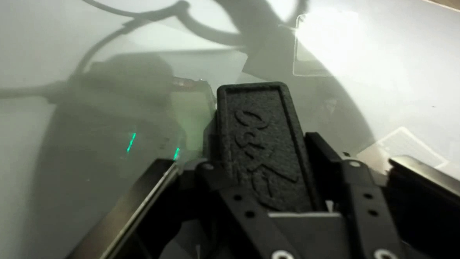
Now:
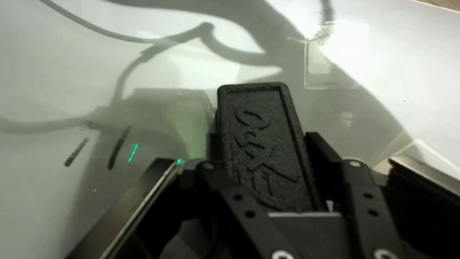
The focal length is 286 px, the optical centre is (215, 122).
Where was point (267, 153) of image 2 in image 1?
moved
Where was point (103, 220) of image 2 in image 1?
on the gripper
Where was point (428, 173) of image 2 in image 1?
on the gripper
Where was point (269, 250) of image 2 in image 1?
on the gripper
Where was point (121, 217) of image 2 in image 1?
on the gripper
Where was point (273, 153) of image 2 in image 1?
moved
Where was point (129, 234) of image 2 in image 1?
on the gripper
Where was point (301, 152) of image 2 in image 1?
on the gripper
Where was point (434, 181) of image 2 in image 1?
on the gripper
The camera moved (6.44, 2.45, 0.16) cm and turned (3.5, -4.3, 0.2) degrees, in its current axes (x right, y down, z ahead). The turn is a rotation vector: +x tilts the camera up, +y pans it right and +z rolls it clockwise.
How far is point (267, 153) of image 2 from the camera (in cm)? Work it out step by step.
Same point in image 1: it moved, so can't triangulate
Depth by eye: about 14.9 cm
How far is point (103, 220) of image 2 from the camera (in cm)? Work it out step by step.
Same point in image 1: it moves with the camera, so can't triangulate
Depth by eye: about 9.0 cm
